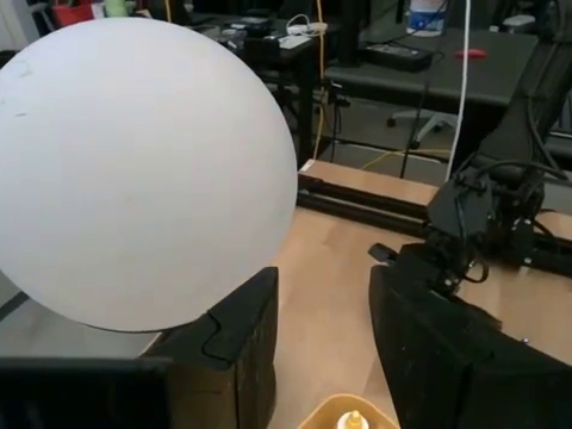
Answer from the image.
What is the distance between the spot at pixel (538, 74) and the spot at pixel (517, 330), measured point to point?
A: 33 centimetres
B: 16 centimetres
A: 33 centimetres
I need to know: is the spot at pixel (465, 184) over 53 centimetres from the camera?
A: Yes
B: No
B: No
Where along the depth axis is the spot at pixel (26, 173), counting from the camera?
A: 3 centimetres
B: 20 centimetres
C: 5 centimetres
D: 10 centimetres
B: 20 centimetres
